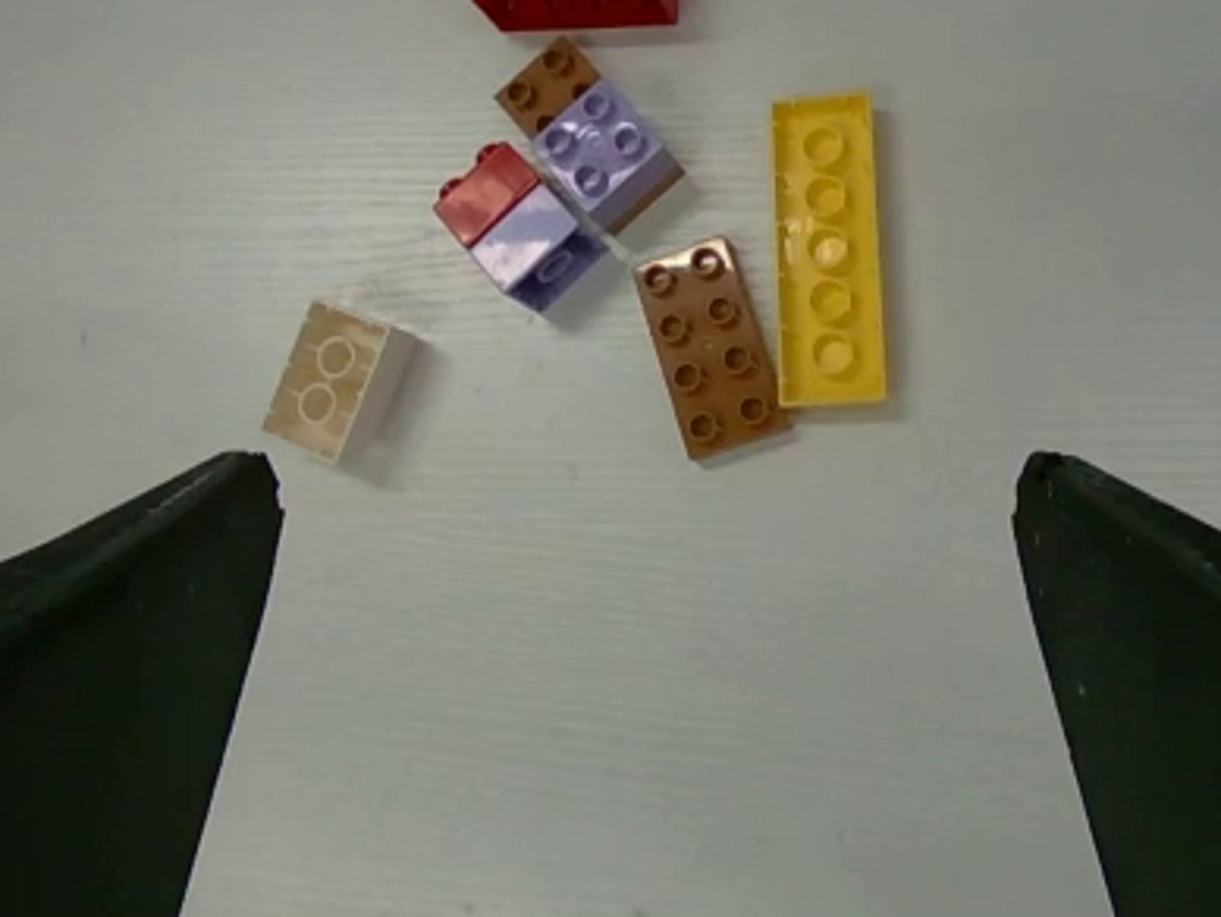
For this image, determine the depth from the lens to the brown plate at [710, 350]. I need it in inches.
14.8 inches.

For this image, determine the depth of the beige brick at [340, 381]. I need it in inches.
15.5 inches.

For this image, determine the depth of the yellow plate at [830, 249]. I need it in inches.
14.7 inches.

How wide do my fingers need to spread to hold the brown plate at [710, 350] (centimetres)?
3.1 centimetres.

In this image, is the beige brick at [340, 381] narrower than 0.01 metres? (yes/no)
No.

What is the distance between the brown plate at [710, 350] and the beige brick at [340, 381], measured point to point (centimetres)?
11.8 centimetres.

